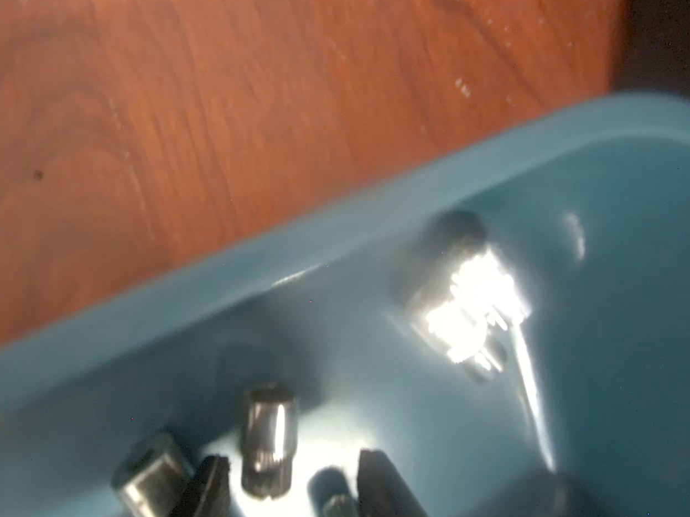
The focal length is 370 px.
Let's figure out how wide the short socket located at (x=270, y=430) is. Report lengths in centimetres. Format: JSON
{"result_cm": 1.5}
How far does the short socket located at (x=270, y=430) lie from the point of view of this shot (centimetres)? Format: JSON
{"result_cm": 10.3}
